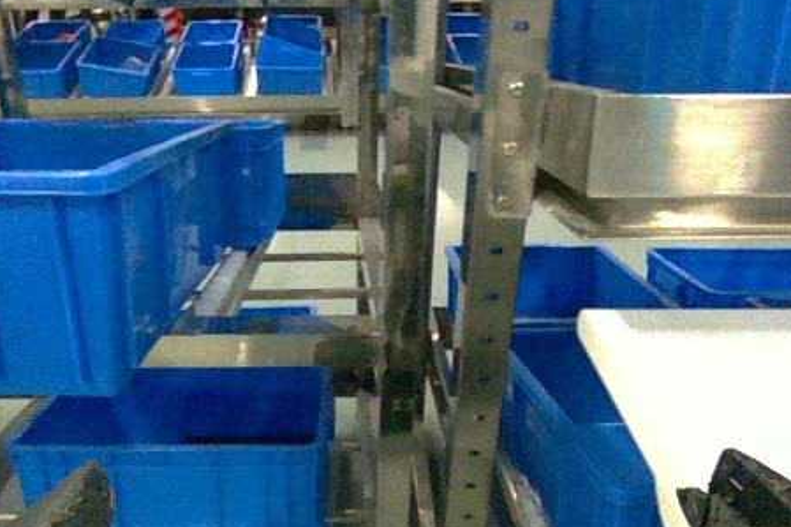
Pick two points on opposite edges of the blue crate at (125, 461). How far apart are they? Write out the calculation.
Real size ≈ 41.3 cm
Edge pixels: (13, 463), (326, 459)
Size in the image = sqrt((326 - 13)^2 + (463 - 459)^2) = 313 px
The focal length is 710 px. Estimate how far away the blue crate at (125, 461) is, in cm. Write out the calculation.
Depth = focal length * real size / size in the image = 710 * 41.3 / 313 = 93.7 cm
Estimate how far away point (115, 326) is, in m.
0.530
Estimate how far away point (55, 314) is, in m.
0.515
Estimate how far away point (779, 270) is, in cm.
162.3
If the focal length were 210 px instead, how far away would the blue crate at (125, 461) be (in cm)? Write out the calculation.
Depth = focal length * real size / size in the image = 210 * 41.3 / 313 = 27.7 cm
